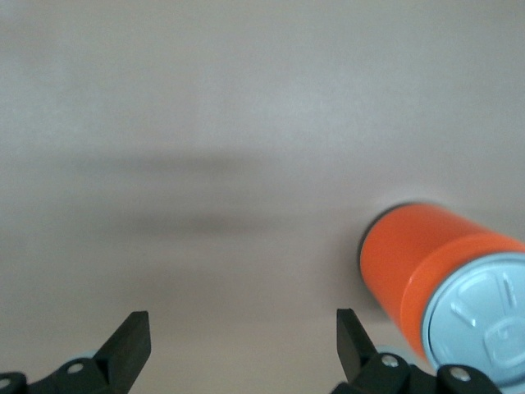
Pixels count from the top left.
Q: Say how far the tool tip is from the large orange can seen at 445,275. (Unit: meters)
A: 0.262 m
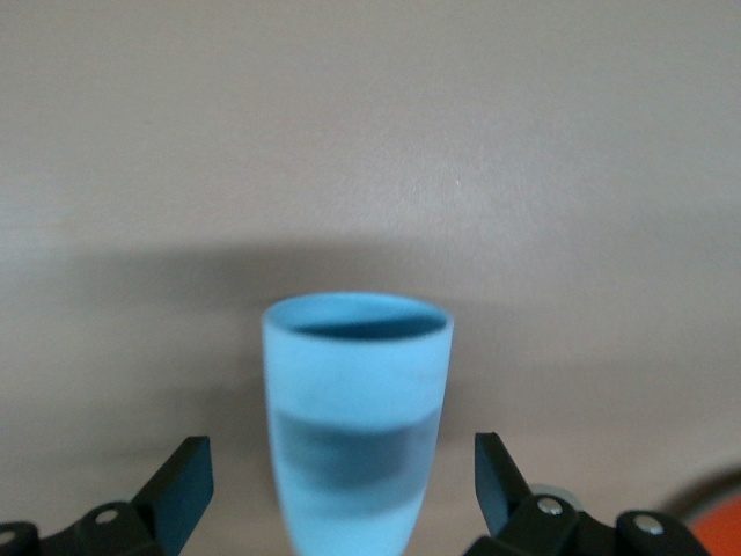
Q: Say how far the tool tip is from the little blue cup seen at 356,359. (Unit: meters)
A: 0.035 m
